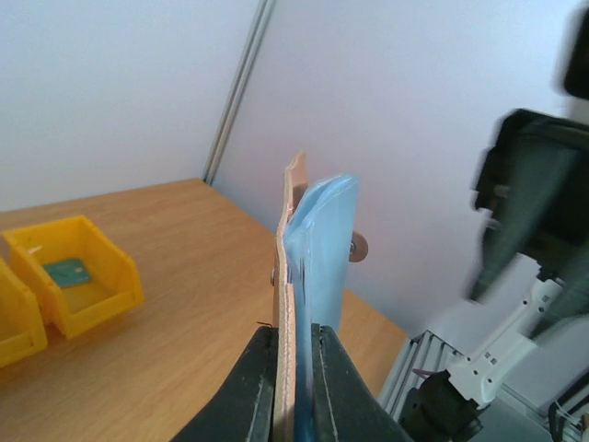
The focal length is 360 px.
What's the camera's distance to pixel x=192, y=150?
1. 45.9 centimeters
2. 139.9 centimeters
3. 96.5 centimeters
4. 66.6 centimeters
3
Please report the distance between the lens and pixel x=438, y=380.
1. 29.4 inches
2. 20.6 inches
2
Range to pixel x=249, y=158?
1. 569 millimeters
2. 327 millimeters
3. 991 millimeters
3
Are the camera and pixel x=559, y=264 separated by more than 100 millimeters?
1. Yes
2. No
1
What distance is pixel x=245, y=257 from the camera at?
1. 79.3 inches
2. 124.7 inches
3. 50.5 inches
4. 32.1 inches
4
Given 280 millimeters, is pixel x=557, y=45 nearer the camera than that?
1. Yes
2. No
2
